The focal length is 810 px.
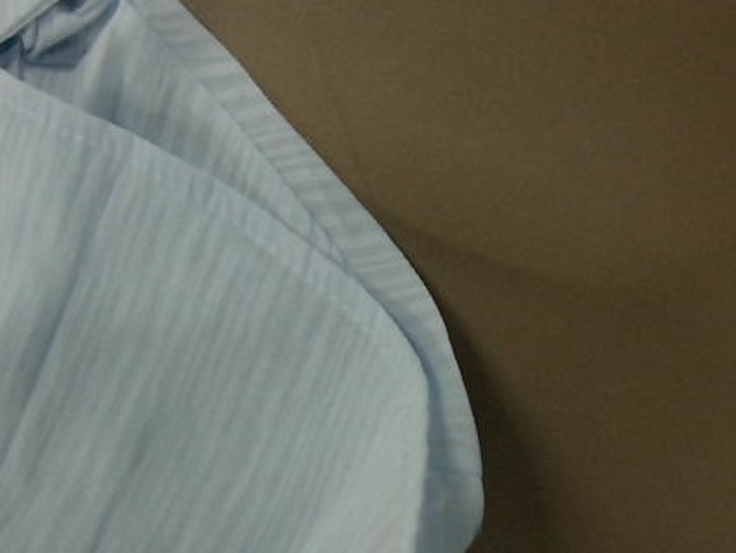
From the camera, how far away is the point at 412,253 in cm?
18.9

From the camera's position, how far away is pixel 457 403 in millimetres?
187

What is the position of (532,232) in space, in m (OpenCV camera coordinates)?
(0.037, -0.010, 0.184)

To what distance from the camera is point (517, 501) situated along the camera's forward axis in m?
0.19

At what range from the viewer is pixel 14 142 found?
0.673 feet

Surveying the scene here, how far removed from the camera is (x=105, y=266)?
20.1 cm

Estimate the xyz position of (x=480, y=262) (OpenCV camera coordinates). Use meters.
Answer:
(0.026, -0.003, 0.186)

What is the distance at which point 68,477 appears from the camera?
0.20m

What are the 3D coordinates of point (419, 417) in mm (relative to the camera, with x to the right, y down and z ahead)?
(11, 32, 184)

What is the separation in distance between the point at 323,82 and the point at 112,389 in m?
0.09

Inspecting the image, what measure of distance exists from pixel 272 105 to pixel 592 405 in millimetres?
101

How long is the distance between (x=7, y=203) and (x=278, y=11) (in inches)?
3.43

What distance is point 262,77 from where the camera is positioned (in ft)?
0.64

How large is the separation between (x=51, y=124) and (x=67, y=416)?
0.08 m

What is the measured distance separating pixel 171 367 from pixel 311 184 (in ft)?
0.19

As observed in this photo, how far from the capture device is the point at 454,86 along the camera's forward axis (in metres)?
0.19

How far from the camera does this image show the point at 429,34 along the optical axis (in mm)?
186

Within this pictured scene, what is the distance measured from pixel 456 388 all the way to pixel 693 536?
0.06 metres

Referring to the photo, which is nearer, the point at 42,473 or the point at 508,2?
the point at 508,2
